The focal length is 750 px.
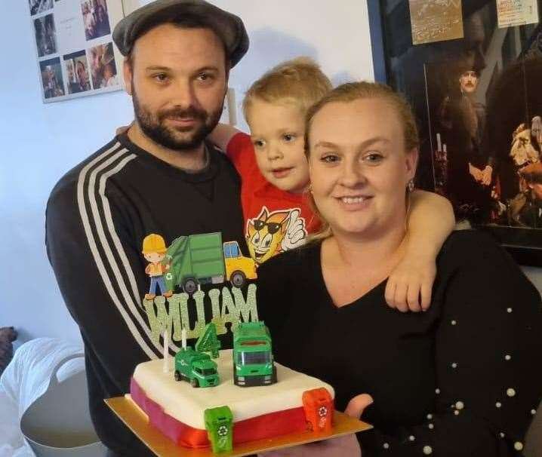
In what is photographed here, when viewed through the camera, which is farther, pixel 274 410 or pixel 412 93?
pixel 412 93

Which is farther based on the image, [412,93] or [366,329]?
[412,93]

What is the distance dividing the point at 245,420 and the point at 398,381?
0.24 m

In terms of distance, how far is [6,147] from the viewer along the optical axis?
246 centimetres

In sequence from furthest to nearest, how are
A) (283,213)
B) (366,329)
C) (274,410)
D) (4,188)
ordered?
(4,188) > (283,213) > (366,329) > (274,410)

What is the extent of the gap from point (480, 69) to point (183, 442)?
0.75 metres

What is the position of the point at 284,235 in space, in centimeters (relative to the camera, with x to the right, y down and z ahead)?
(2, 1, 116)

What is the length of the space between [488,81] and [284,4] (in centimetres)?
46

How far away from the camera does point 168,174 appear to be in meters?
1.16

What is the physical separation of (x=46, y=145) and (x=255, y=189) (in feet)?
4.12

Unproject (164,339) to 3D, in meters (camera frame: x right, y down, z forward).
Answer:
(-0.15, 0.15, 1.02)

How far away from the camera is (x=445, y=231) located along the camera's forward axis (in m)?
1.00

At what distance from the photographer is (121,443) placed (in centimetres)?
118

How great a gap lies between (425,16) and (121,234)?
0.61 metres

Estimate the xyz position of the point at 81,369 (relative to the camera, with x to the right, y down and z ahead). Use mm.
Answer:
(-505, 375, 1983)

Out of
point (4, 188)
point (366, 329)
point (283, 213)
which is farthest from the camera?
point (4, 188)

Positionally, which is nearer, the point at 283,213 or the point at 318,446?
the point at 318,446

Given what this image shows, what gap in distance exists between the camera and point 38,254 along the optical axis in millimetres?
2412

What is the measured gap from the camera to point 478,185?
122 centimetres

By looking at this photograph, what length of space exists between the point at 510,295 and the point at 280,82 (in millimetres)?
473

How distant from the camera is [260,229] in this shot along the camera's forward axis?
117 cm

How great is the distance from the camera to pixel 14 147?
2.41 metres

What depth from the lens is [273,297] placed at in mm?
1118
